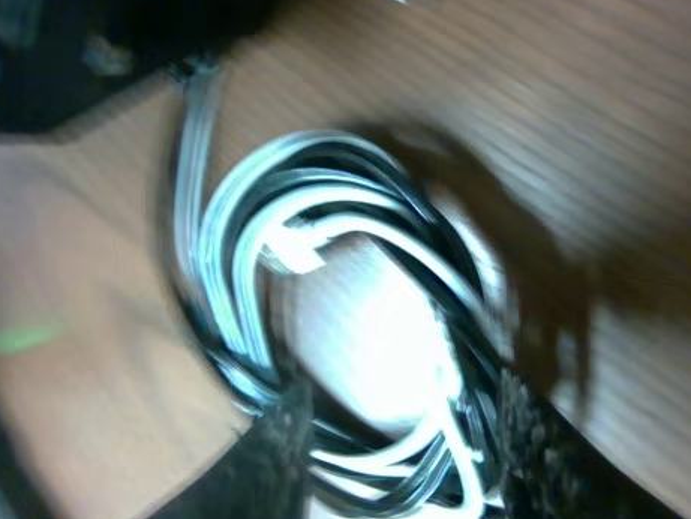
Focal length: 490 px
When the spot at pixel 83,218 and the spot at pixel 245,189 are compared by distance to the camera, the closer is the spot at pixel 245,189.
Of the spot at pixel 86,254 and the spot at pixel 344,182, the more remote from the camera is the spot at pixel 86,254.
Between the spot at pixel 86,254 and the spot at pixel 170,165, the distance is 81 millimeters.
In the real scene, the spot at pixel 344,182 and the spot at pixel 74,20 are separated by 70 millimeters, point to point.
